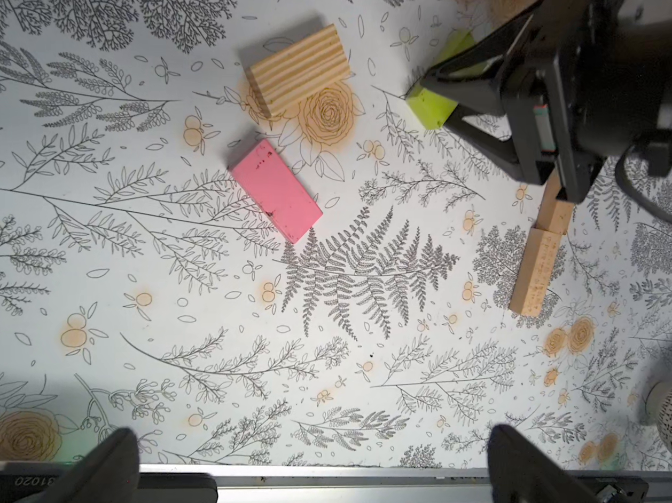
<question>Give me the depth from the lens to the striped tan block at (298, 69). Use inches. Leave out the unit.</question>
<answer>8.5</answer>
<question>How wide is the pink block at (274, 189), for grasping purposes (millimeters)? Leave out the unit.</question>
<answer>28</answer>
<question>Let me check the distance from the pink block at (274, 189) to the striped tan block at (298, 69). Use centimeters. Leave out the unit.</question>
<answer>6.9</answer>
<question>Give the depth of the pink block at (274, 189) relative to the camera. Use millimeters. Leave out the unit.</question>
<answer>224</answer>
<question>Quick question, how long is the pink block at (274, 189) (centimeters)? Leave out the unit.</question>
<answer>5.9</answer>
